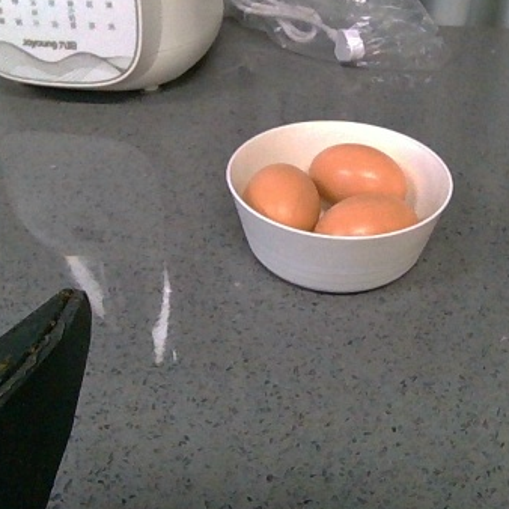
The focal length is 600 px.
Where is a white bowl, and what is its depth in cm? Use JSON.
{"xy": [324, 262], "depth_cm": 28.5}
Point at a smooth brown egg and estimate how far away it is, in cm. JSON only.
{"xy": [280, 193], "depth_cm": 31.2}
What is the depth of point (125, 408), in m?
0.245
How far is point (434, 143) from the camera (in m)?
0.451
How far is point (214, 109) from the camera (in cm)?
49.6
